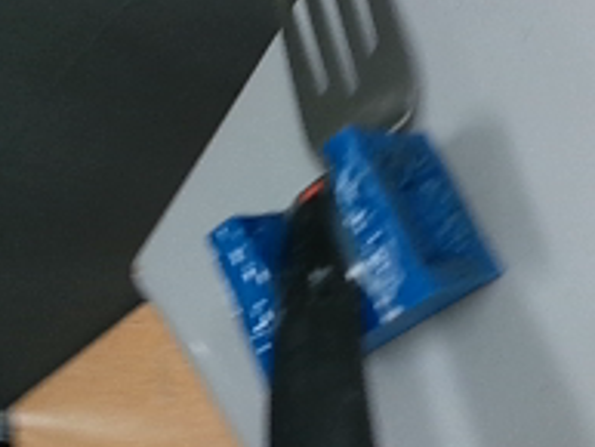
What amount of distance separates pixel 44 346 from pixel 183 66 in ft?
1.01

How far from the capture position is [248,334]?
220 mm

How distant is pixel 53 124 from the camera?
54.7 cm

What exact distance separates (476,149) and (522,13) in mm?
36

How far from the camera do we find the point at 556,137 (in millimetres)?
223

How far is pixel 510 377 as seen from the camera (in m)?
0.22

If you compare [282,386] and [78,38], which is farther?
[78,38]

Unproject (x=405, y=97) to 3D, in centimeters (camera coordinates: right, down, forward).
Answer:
(2.9, -3.4, 25.4)

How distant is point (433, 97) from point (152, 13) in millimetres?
283

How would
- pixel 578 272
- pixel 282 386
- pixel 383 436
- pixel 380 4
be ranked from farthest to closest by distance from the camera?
pixel 380 4, pixel 383 436, pixel 578 272, pixel 282 386

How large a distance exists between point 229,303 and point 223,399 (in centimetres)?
2.9

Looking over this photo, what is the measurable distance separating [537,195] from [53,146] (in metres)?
0.40

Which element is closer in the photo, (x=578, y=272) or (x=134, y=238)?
(x=578, y=272)

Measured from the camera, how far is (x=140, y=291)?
71.8 centimetres

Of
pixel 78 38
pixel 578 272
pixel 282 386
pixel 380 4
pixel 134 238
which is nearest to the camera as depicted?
pixel 282 386

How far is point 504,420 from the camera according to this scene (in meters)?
0.22

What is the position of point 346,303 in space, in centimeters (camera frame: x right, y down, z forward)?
(1.0, 1.7, 19.7)

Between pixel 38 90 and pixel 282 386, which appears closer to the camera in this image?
pixel 282 386

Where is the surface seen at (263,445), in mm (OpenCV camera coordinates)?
(-10, 63, 274)

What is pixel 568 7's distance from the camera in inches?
8.98

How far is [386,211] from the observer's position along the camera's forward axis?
0.20 m

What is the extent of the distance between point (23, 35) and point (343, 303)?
1.138 ft

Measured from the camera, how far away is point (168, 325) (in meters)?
0.32
